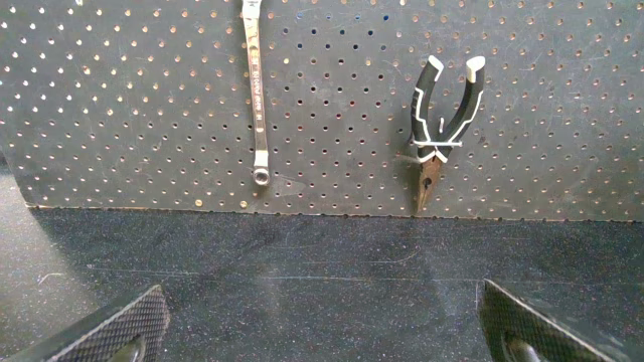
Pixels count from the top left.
How far am I from the pliers seen at column 437, row 140, measured at the fingertips? Roughly is fine. Answer: 0.25 m
What's the offset between my fingertips and the silver wrench seen at column 249, row 28, per axis of my own frame? Roughly is fine. Answer: 0.07 m to the left, 0.07 m up, 0.23 m forward
how far in front of the tool tip is the pegboard seen at column 126, row 124, along the approach
Roughly is fine. Answer: 0.25 m
Is the pegboard seen at column 126, row 124 left or right of the gripper, and by how much? Roughly is fine. Answer: 0.21 m to the left
